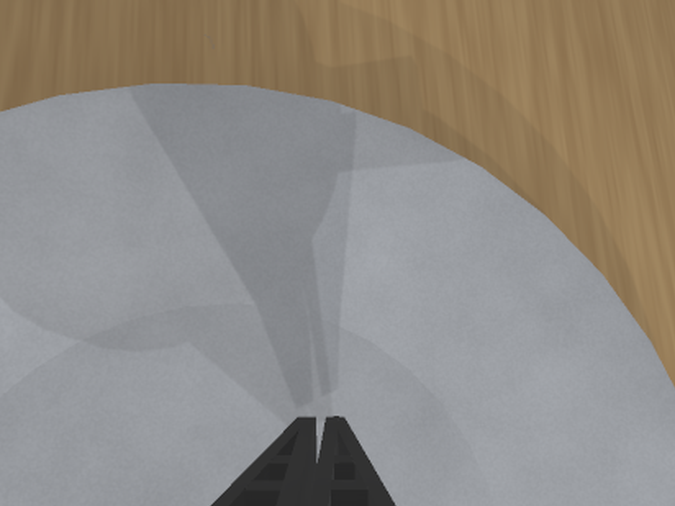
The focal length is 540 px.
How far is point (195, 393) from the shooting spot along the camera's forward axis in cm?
12.7

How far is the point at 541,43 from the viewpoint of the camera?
17.7cm

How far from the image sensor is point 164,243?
128mm

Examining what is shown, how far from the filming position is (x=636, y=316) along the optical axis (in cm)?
16.1

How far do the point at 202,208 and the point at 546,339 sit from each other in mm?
92

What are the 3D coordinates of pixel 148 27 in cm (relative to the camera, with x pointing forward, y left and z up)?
(15.2, 5.3, 6.4)

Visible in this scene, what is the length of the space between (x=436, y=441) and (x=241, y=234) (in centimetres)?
7.1

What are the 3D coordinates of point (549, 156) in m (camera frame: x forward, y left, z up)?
(0.168, -0.067, 0.030)

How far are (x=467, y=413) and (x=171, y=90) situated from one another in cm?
10.7

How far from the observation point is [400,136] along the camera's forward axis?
135mm

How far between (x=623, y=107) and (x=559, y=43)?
30 mm

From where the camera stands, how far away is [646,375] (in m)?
0.134

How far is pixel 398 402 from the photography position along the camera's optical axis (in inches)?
5.33

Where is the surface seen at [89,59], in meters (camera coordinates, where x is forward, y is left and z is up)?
(0.147, 0.067, 0.052)

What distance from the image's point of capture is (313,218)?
0.439 feet

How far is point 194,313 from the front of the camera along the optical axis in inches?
5.16

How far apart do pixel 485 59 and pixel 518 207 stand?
2.40 inches
